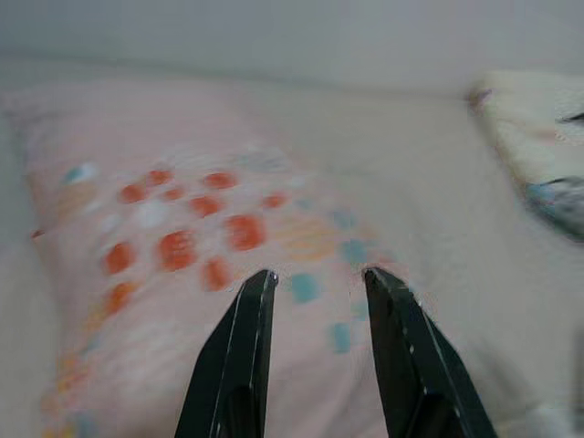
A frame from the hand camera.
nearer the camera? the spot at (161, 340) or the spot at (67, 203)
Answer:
The spot at (161, 340).
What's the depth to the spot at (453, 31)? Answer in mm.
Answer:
818 millimeters.
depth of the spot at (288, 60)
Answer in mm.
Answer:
842 millimeters.
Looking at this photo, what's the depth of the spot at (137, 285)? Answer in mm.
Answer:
275 millimeters.
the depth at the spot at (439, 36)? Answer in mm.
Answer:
822 millimeters.
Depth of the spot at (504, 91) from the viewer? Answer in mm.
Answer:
838 millimeters.
